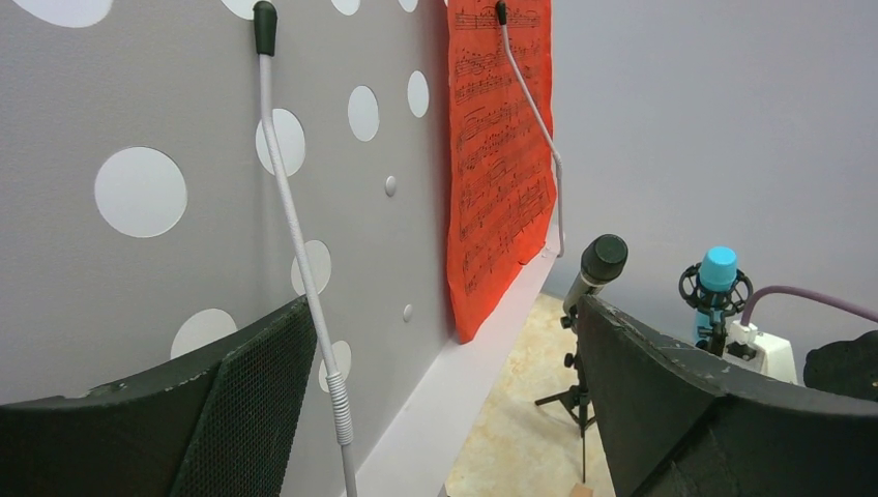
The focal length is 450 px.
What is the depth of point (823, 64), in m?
0.599
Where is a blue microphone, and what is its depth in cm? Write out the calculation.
Location: (714, 297)
Opposite edges: (693, 332), (733, 250)
Size in the image = sqrt((733 - 693)^2 + (332 - 250)^2) = 91 px
Actual size: about 13.2 cm
Distance from the camera = focal length * actual size / size in the image = 450 * 13.2 / 91 = 65.3 cm
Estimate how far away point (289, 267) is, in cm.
15.2
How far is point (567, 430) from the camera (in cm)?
73.3
